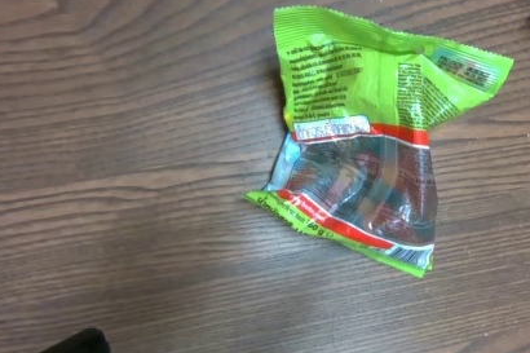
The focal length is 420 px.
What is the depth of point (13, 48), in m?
0.264
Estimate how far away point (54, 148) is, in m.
0.266
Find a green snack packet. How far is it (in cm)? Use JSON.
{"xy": [379, 82], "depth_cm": 24.7}
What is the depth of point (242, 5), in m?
0.291
